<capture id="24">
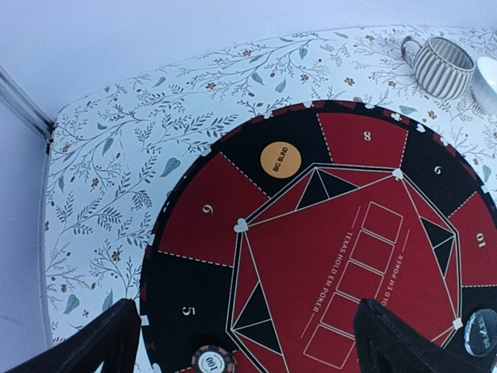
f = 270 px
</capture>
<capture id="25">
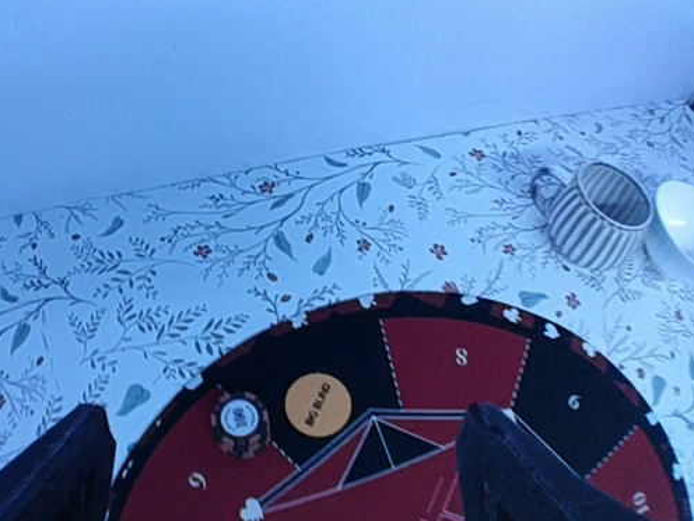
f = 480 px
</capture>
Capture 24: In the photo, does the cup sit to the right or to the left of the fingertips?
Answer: right
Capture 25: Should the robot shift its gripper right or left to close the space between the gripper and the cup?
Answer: right
